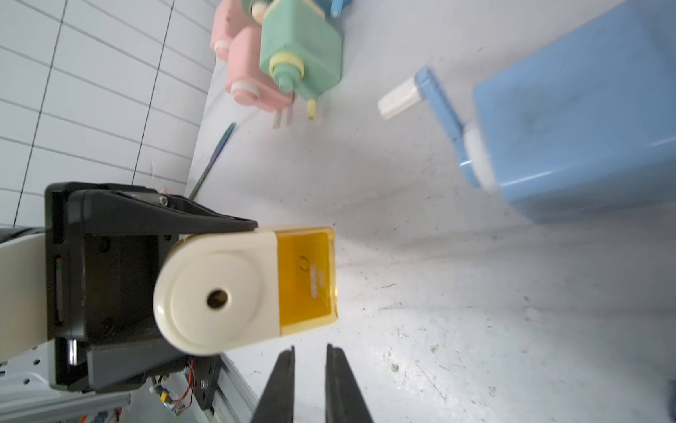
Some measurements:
Question: Given pixel 602,176 and pixel 428,258, return the one farther from the camera. Reply in plain English.
Answer: Pixel 428,258 is deeper.

Question: what depth is pixel 465,298 at
Reply in plain English.
Answer: Close to 188 millimeters.

Question: the depth at pixel 53,305? Reply in plain English.
Answer: Its depth is about 125 millimeters.

Question: Can you tell me whether pixel 21,239 or pixel 21,147 is closer to the camera? Reply in plain English.
Answer: Pixel 21,239 is the nearer one.

